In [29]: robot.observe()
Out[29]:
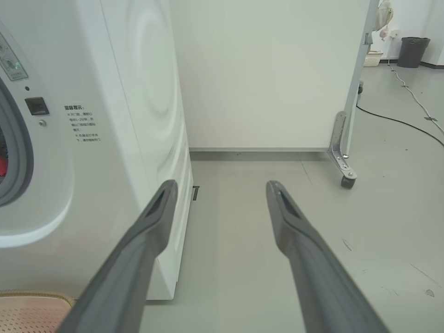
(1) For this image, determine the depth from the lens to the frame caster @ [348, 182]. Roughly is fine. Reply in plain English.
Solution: Close to 81 cm.
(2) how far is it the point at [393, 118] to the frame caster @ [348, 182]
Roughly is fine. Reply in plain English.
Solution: About 83 cm, straight-line.
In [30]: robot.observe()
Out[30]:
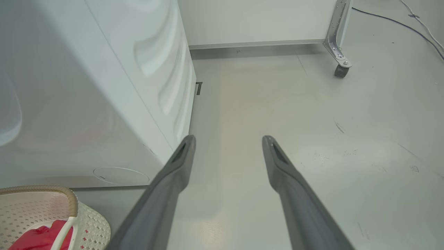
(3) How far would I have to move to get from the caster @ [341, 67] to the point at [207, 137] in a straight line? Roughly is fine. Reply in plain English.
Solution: About 55 cm.
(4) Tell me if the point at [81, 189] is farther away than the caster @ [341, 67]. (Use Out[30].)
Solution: no
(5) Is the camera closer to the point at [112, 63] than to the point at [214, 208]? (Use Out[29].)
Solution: yes
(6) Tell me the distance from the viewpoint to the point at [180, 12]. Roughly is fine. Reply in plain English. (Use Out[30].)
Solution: The camera is 63 cm from the point at [180, 12].
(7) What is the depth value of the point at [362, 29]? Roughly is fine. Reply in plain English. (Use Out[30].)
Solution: 89 cm from the camera.
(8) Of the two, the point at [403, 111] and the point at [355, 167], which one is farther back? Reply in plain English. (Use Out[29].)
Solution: The point at [403, 111], by depth.
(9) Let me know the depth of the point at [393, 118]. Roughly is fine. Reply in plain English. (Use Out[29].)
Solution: Approximately 132 cm.
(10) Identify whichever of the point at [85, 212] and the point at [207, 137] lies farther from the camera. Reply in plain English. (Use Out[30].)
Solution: It's the point at [207, 137].
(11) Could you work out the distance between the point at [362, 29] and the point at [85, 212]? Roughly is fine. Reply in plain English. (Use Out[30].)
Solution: Around 136 cm, point to point.
